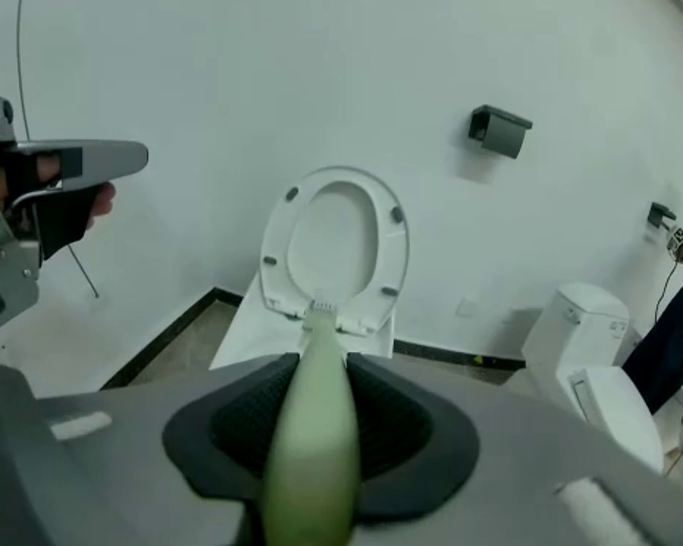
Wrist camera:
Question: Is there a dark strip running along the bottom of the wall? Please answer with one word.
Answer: Yes

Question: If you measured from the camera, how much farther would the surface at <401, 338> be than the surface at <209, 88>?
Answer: approx. 41.9 cm

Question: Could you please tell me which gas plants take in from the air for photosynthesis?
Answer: Carbon dioxide

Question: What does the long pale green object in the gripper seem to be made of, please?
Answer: It seems to be made of plastic.

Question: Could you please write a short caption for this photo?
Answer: A gripper holds a long pale green object in front of a white toilet with its seat up.

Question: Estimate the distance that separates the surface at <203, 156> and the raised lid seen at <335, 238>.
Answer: approx. 73.0 cm

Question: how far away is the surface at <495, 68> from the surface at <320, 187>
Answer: approx. 74.8 cm

